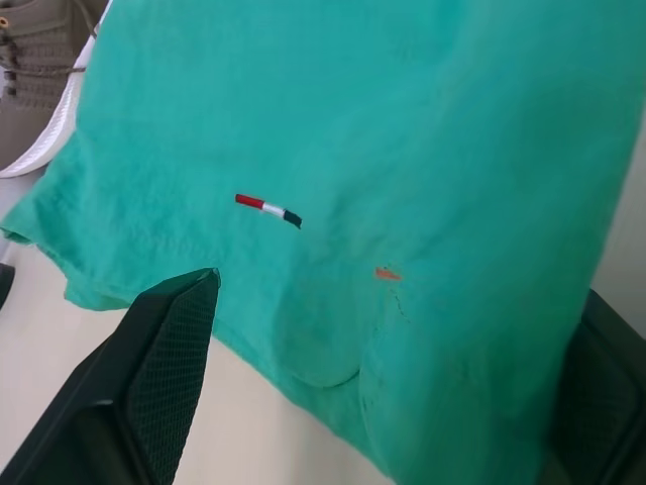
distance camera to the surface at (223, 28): 6.1 inches
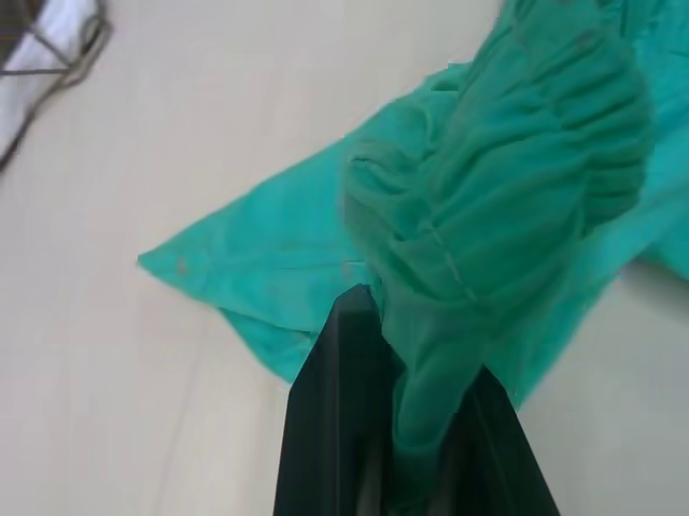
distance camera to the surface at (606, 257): 5.5 inches
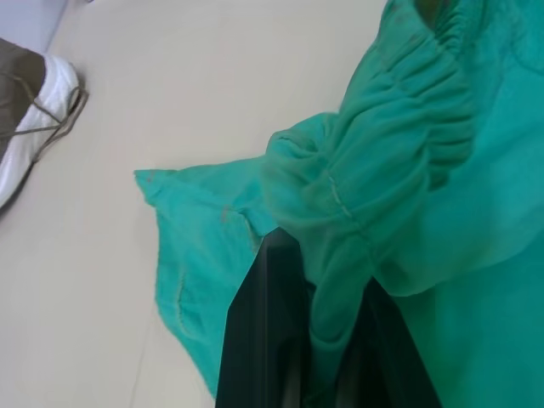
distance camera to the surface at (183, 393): 8.6 inches
